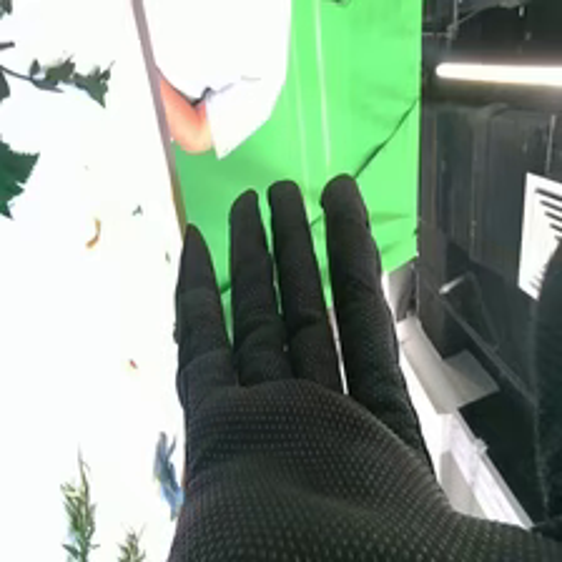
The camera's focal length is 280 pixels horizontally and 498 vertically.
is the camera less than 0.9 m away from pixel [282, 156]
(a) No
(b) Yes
(a)

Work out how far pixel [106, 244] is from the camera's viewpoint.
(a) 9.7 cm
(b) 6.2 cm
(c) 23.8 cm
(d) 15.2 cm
(c)

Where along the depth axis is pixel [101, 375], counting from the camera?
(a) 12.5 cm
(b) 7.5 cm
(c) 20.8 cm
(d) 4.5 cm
(c)

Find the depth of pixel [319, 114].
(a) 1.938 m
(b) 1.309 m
(b)

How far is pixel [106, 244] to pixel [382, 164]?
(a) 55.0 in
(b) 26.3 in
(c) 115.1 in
(a)

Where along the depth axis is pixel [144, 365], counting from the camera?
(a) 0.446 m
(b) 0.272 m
(b)

